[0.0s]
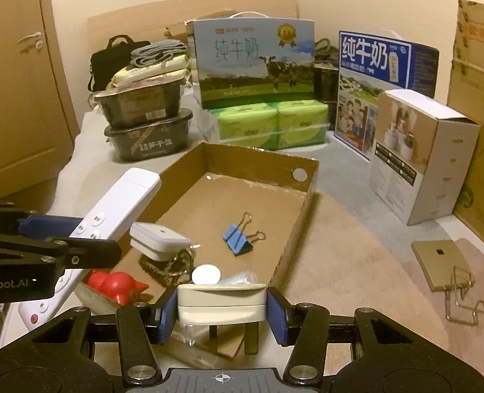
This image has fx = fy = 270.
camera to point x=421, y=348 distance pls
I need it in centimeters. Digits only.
5.7

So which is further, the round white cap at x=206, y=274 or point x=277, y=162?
point x=277, y=162

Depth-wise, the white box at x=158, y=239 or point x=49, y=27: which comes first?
white box at x=158, y=239

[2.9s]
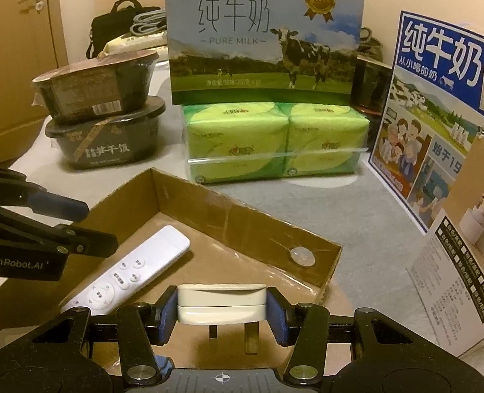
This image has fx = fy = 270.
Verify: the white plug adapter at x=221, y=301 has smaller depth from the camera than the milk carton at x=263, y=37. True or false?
true

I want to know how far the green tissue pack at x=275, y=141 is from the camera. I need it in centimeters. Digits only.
35.4

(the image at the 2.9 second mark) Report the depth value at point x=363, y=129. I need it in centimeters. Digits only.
37.1

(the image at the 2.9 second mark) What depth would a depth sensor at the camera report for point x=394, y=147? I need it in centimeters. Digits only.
38.3

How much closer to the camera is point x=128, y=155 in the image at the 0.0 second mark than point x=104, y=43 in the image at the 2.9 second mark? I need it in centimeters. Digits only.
46.3

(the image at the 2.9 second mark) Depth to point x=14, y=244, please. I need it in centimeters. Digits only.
9.2

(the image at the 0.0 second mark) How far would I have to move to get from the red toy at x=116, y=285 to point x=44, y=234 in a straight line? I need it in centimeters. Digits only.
11.8

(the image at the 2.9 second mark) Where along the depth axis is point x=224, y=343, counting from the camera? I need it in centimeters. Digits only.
20.5

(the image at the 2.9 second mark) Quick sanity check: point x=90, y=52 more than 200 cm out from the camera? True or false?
false

